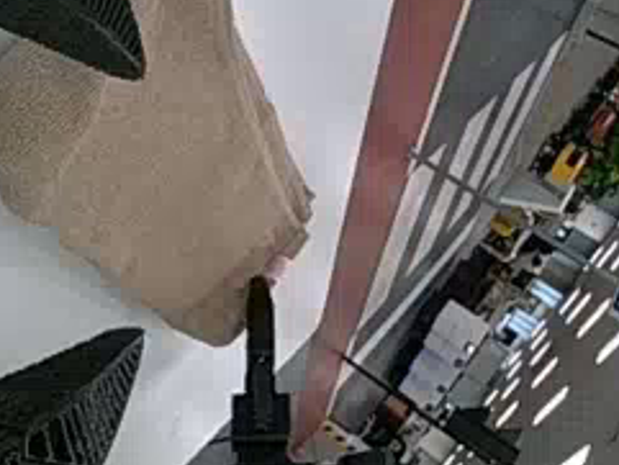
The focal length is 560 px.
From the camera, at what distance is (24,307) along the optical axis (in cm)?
39.1

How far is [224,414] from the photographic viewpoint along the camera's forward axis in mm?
844

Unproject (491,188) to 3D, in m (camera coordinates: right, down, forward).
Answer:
(2.465, -0.588, 7.306)

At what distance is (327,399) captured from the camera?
6430mm

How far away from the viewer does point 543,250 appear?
977.7cm

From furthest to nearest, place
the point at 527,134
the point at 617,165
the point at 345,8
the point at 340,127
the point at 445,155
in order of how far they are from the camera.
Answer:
the point at 617,165 → the point at 527,134 → the point at 445,155 → the point at 340,127 → the point at 345,8

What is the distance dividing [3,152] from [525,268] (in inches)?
404.39

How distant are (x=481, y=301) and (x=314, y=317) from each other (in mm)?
8876

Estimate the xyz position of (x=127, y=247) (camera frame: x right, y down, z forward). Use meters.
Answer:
(-0.131, 0.011, 0.417)

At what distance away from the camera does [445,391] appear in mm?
8944

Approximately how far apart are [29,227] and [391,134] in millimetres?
3018

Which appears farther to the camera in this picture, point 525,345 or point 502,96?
point 525,345

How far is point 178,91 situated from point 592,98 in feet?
36.77

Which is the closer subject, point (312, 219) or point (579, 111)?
point (312, 219)

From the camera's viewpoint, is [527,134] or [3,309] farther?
[527,134]

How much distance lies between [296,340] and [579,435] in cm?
653.9

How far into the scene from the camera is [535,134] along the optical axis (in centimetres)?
793.2

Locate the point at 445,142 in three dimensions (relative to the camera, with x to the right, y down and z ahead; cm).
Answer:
(107.8, -71.0, 429.0)

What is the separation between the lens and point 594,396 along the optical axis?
655.2 centimetres

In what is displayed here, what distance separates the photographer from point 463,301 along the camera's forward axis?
9170 millimetres

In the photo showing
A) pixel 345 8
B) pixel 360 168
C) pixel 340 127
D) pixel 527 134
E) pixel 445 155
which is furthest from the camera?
pixel 527 134

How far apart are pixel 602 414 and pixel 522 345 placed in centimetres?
456.8

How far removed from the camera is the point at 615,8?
279.08 inches
